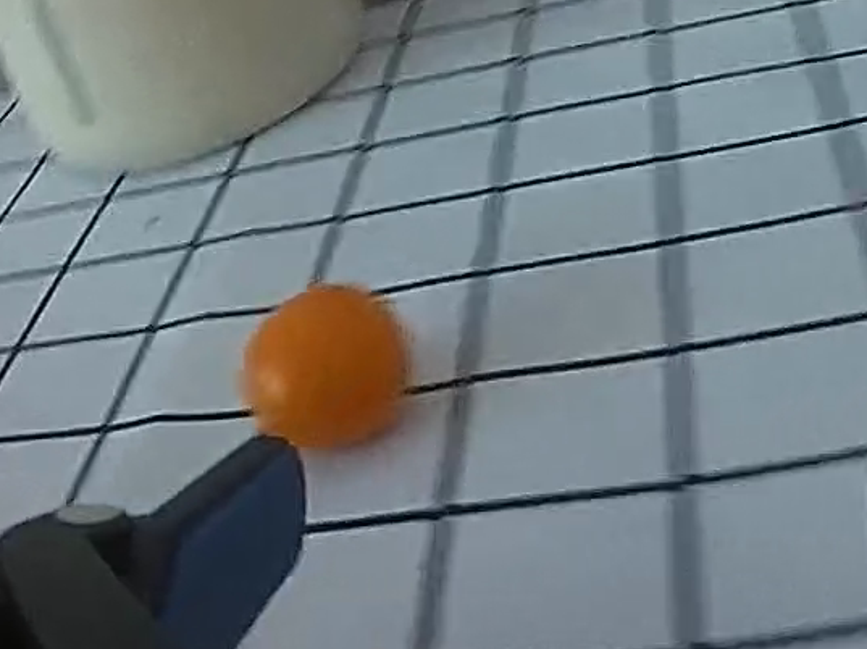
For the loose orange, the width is 3.6 cm.
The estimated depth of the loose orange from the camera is 24.0 cm.
